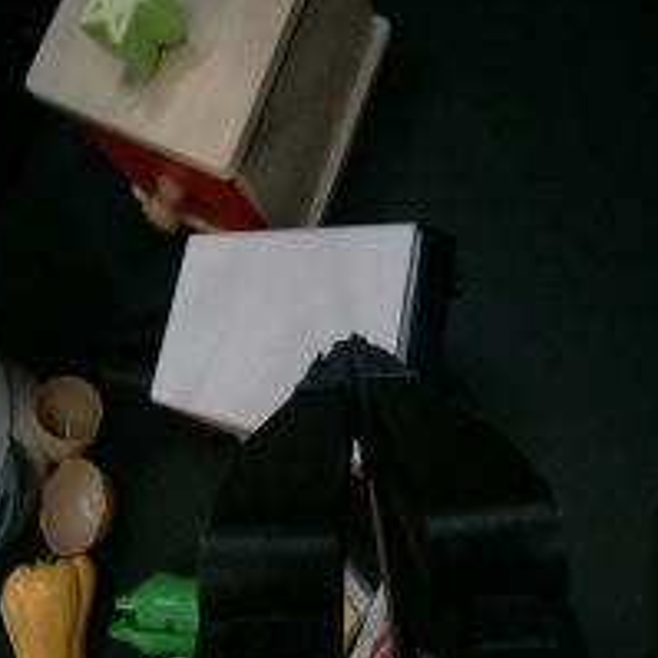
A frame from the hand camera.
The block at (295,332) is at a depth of 22 centimeters.
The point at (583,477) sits 26 centimeters from the camera.
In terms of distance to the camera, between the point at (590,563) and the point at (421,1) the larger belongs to the point at (421,1).
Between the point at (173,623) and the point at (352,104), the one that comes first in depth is the point at (173,623).
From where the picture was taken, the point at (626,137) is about 29 centimeters away.
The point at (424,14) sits 35 centimeters from the camera.
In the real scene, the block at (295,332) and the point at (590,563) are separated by 16 centimeters, point to point.
